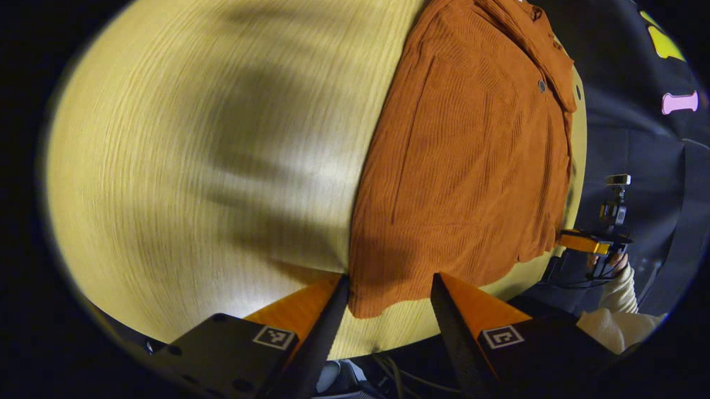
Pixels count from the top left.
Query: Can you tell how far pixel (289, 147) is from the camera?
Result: 0.12 m
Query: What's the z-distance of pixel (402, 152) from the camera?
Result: 0.14 m
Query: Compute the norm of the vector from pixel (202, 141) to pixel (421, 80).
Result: 0.15 m
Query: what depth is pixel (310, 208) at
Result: 0.13 m
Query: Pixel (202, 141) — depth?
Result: 0.10 m
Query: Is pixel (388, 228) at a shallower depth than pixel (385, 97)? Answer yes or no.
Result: no
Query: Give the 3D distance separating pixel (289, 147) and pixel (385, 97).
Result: 0.07 m
